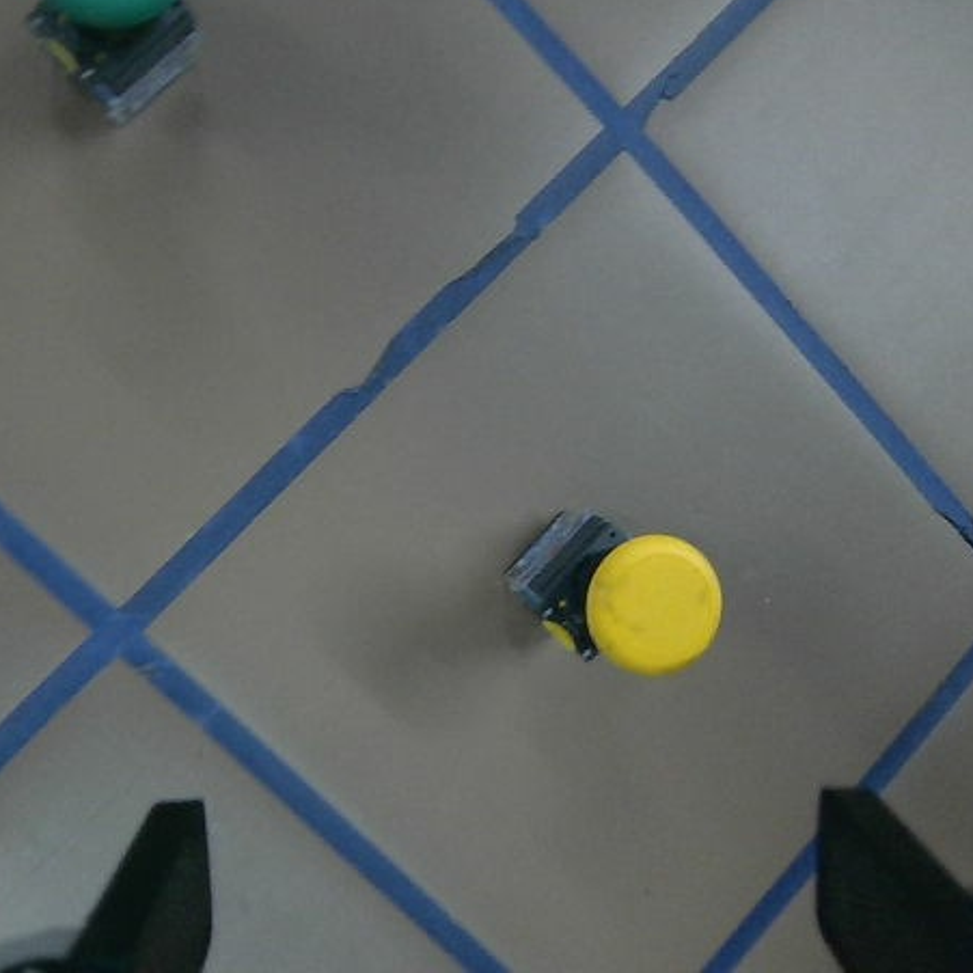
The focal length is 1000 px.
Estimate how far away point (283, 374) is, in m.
0.32
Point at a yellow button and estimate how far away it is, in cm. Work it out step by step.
Position in the image: (654, 600)
Edge pixels: (654, 536), (654, 674)
Apparent size = 674 - 536 = 138 px
Real size ≈ 3.7 cm
Distance from the camera = focal length * real size / apparent size = 1000 * 3.7 / 138 = 26.8 cm
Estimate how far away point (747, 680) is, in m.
0.36
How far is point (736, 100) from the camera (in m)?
0.36
